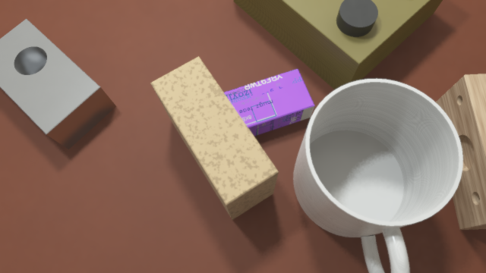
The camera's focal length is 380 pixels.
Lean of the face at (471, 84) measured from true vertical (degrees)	89
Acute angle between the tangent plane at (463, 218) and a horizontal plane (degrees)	90
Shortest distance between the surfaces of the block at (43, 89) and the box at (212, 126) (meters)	0.05
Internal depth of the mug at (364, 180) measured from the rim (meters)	0.08
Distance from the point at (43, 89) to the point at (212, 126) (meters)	0.15
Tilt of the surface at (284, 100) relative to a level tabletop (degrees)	0
